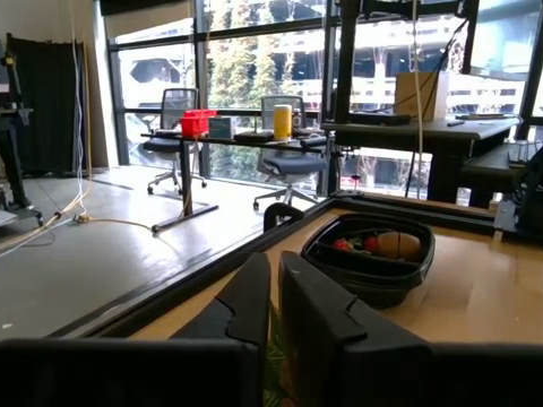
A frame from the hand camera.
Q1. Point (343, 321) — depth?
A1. Approximately 0.065 m.

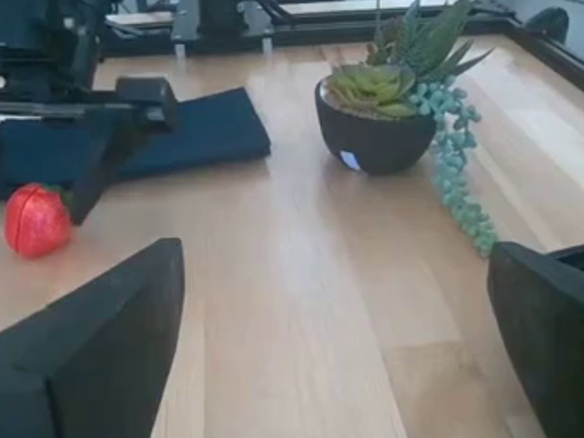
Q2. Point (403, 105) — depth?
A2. Approximately 0.400 m.

